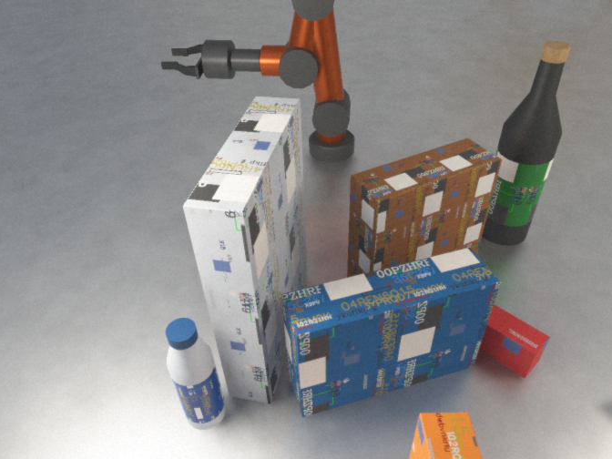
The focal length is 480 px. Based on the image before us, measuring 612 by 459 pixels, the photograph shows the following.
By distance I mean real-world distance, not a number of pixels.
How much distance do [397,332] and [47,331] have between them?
0.49 metres

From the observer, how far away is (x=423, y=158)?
57.7 centimetres

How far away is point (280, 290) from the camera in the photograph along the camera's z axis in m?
0.56

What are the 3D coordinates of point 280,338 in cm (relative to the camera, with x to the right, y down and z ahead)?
(-3.1, 13.3, 58.9)

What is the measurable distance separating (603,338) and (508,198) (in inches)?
8.75

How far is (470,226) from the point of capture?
622 mm

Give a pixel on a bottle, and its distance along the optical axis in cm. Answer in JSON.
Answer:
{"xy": [194, 375], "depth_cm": 48.5}

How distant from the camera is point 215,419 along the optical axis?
549 mm

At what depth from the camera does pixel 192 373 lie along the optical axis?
1.588 feet

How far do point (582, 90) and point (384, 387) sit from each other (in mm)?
987

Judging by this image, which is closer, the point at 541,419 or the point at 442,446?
the point at 442,446

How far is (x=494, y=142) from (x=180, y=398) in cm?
81.1

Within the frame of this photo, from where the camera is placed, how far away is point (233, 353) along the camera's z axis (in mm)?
523

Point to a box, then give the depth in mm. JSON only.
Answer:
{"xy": [513, 341], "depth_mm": 579}

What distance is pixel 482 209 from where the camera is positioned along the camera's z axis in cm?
61.3

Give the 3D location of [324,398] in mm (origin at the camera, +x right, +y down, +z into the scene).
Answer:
(21, 192, 550)

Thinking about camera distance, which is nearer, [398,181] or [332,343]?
[332,343]

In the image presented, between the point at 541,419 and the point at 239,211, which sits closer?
the point at 239,211

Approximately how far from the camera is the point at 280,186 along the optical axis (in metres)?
0.50
